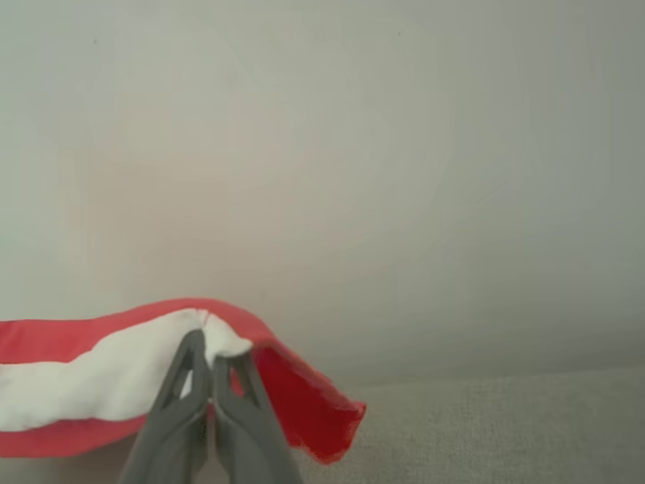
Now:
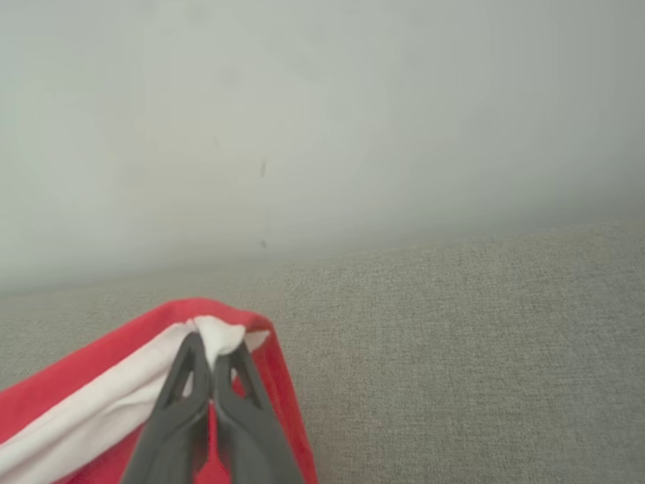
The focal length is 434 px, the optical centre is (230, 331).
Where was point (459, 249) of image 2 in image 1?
[469, 415]
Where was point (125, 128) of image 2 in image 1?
[155, 257]
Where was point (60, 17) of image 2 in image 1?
[101, 167]
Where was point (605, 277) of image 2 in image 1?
[630, 475]
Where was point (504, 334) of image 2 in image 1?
out of view
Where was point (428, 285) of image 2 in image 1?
[431, 457]
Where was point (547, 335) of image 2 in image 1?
out of view
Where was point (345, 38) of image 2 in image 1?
[357, 193]
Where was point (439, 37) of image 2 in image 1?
[451, 194]
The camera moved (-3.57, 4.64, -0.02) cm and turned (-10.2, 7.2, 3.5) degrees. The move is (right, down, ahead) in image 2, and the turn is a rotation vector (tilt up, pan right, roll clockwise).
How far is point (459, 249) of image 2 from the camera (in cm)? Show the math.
Match in image 1: (469, 415)
Lens distortion: small
Without the rotation = (469, 415) rotated by (10.2, -7.2, -3.5) degrees = (401, 322)
Shift in y = 322 - 249 = 73 px
Pixels from centre = 322 - 331 = -9 px
Depth = (focal length × move down - pixels from centre × move ahead) / shift = (434 × 4.64 - (-9) × (-0.02)) / 73 = (2013.76 - 0.18) / 73 = 2013.58 / 73 = 27.6 cm
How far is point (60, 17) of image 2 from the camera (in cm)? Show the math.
Match in image 1: (101, 167)
Lens distortion: too large to triangulate
Depth ≈ 33.1 cm
